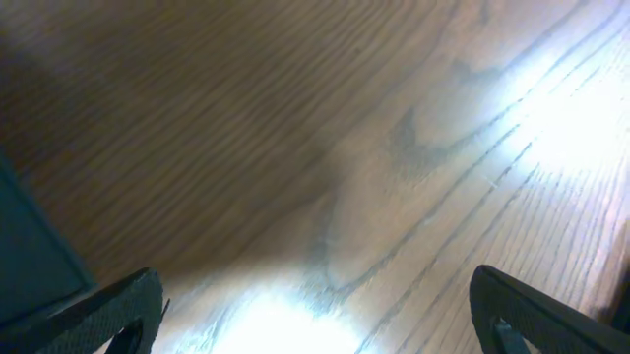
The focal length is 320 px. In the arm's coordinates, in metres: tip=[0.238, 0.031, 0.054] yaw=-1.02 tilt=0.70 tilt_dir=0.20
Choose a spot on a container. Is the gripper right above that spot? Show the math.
Container: pixel (29, 258)
Where the gripper would land: (274, 273)
Gap right in the image ~ -0.104 m
Gap up in the image ~ 0.009 m
Image right, in the arm's axes = (cos(yaw), sin(yaw)) = (cos(-1.02), sin(-1.02)) = (0.523, -0.852)
Image up, in the arm's axes = (-sin(yaw), cos(yaw)) = (0.852, 0.523)
Move = gap right * image right + gap up * image up = -0.104 * (0.523, -0.852) + 0.009 * (0.852, 0.523) = (-0.047, 0.093) m
New position = tip + move = (0.238, 0.031) + (-0.047, 0.093) = (0.191, 0.124) m
Length of the move = sqrt((-0.047)**2 + 0.093**2) = 0.104 m
Lined up (within 0.02 m)? 0.104 >= 0.02, so no
